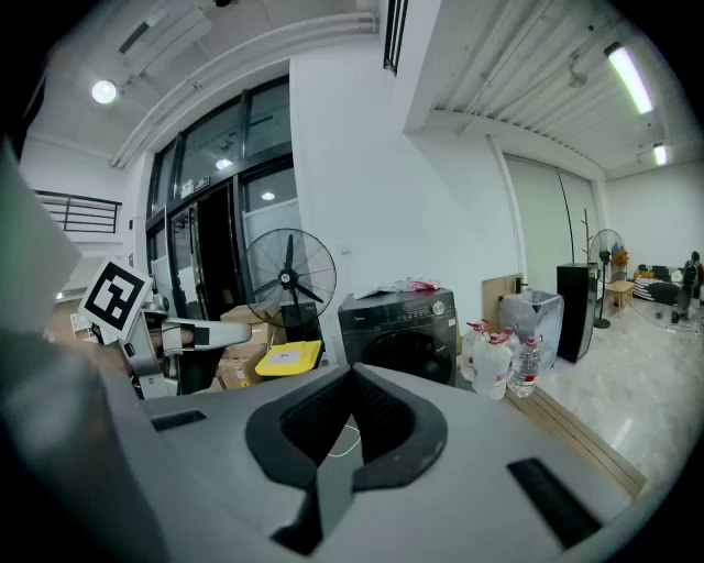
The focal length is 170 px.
Q: How much farther from the viewer is the surface at (x=234, y=247) than the surface at (x=418, y=157)?
A) 0.46m B) 0.29m
A: A
Q: Check: the washing machine @ (x=402, y=330) nearer than 0.3m to camera?
A) Yes B) No
A: B
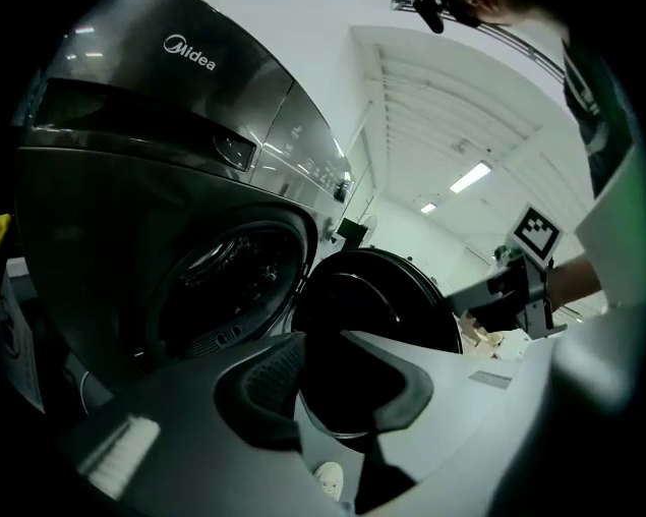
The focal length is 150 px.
Q: How much farther from the viewer is the surface at (x=391, y=195) than the surface at (x=239, y=125)?
A) 3.73m B) 5.44m
A: B
Q: Check: the surface at (x=397, y=131) nearer than 1.6m to camera?
A) Yes B) No
A: B
